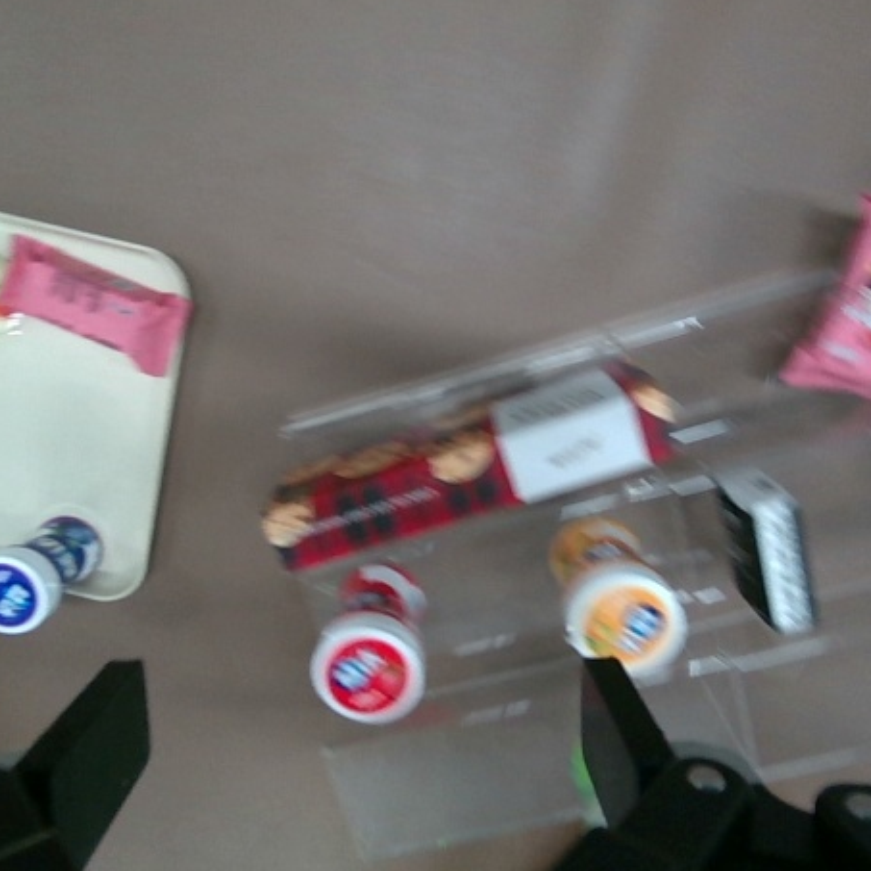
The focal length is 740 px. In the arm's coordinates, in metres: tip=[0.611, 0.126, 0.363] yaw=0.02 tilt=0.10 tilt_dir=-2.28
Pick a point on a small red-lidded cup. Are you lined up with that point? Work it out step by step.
Small red-lidded cup: pixel (368, 666)
Where the gripper would land: (440, 380)
Error right in the picture ≈ -0.031 m
Error up in the picture ≈ -0.119 m
Picture right, in the arm's axes = (cos(yaw), sin(yaw)) = (cos(0.02), sin(0.02)) = (1.000, 0.020)
Picture up, in the arm's axes = (-sin(yaw), cos(yaw)) = (-0.020, 1.000)
Move = error right · picture right + error up · picture up = -0.031 · (1.000, 0.020) + (-0.119) · (-0.020, 1.000) = (-0.029, -0.120) m
Target = tip + move = (0.611, 0.126) + (-0.029, -0.120) = (0.582, 0.006) m
Distance to move = √((-0.029)² + (-0.120)²) = 0.123 m
Lined up (within 0.02 m)? 0.123 ≥ 0.02, so no
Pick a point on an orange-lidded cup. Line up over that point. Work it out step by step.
Orange-lidded cup: pixel (627, 614)
Where the gripper would land: (440, 380)
Error right in the picture ≈ 0.098 m
Error up in the picture ≈ -0.090 m
Picture right, in the arm's axes = (cos(yaw), sin(yaw)) = (cos(0.02), sin(0.02)) = (1.000, 0.020)
Picture up, in the arm's axes = (-sin(yaw), cos(yaw)) = (-0.020, 1.000)
Move = error right · picture right + error up · picture up = 0.098 · (1.000, 0.020) + (-0.090) · (-0.020, 1.000) = (0.100, -0.088) m
Target = tip + move = (0.611, 0.126) + (0.100, -0.088) = (0.711, 0.038) m
Distance to move = √(0.100² + (-0.088)²) = 0.133 m
Lined up before the move (within 0.02 m)? 0.133 ≥ 0.02, so no
